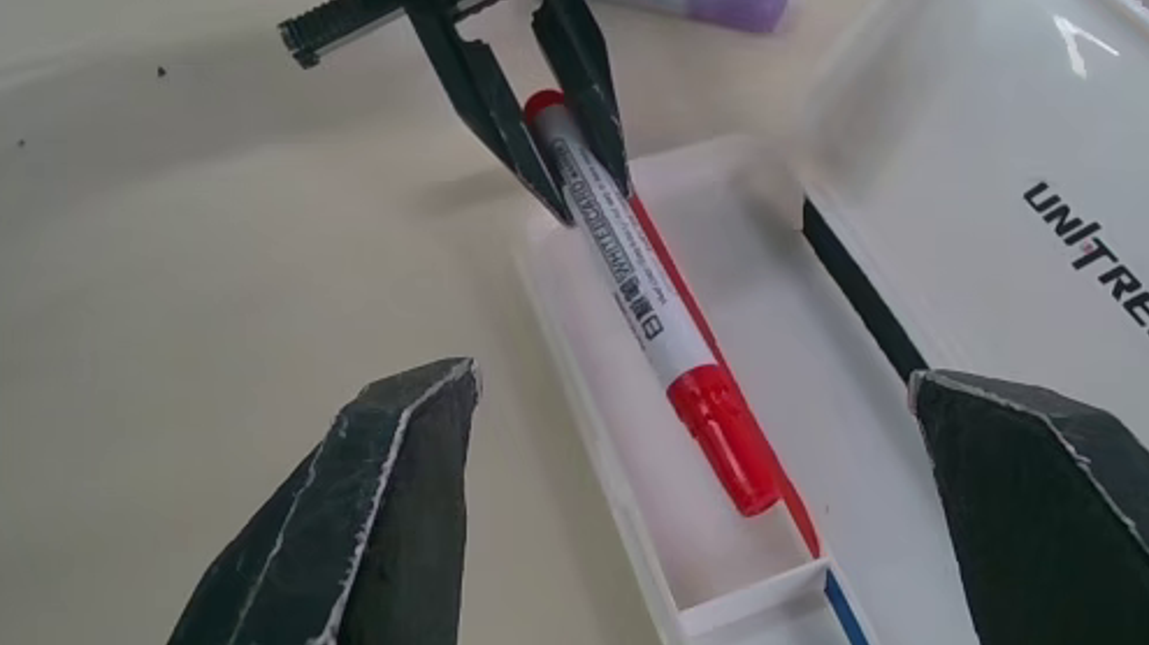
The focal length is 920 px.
A tight bounding box around the UNITREE lettering must grow to also include the red cap seen at x=709, y=402. Which side edge has to be pushed outward, the left or right one?

left

With y pointing up, when moving the mouse from the red cap seen at x=709, y=402 to the UNITREE lettering, is the vertical offset positive or negative?

positive

If the wrist rolled 180 degrees so the camera is upside down, would the UNITREE lettering show up to the right or left of the red cap seen at x=709, y=402?

left

A graduated filter darkens the photo progressively toward its bottom edge. Which of the red cap seen at x=709, y=402 or the UNITREE lettering gets darkened more?

the red cap

